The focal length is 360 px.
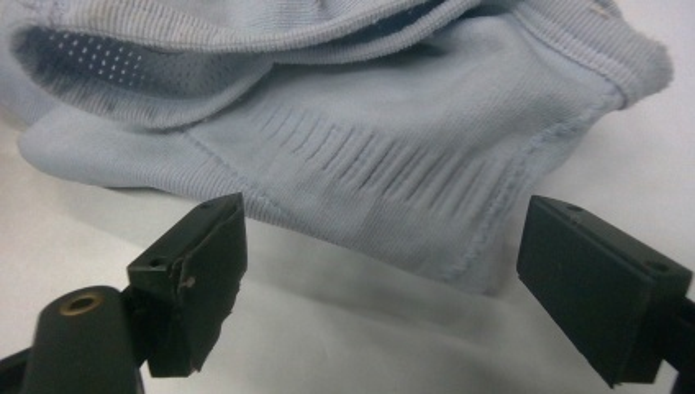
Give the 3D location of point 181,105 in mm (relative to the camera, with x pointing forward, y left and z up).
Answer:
(128, 60, 33)

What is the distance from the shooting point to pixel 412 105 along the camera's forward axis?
0.358ft

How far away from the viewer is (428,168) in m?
0.108

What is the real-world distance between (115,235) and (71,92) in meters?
0.062

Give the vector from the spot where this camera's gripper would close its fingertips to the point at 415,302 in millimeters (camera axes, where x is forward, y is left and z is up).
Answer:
(4, -13, -28)

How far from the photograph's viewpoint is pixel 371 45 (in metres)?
0.109

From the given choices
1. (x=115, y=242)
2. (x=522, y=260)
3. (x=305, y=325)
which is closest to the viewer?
(x=522, y=260)

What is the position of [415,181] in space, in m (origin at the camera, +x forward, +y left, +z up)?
(0.109, -0.021, 0.005)

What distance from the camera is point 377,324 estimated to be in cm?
11.5

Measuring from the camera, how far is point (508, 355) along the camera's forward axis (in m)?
0.104

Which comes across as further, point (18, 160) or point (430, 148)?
point (18, 160)

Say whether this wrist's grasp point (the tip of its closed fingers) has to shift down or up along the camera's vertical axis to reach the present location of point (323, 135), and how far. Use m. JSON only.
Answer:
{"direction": "up", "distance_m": 0.026}

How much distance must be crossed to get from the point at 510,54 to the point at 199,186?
102mm

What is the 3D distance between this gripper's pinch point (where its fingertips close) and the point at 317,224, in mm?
19

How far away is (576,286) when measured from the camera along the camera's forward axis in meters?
0.076

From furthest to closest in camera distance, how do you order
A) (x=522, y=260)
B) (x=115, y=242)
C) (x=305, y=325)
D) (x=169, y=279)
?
(x=115, y=242) > (x=305, y=325) > (x=522, y=260) > (x=169, y=279)

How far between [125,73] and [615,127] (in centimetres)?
18.2

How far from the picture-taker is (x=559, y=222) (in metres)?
0.080

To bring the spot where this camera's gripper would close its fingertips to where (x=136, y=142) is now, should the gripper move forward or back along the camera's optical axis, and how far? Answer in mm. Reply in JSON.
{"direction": "forward", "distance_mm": 27}

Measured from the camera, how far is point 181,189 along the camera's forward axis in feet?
0.402

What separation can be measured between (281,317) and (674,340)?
100 mm

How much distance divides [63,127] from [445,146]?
151mm

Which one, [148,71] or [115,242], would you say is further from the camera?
[115,242]

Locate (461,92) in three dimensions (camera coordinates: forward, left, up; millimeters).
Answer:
(103, -33, 30)

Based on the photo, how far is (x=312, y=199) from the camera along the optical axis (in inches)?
4.53

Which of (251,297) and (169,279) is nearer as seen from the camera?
(169,279)
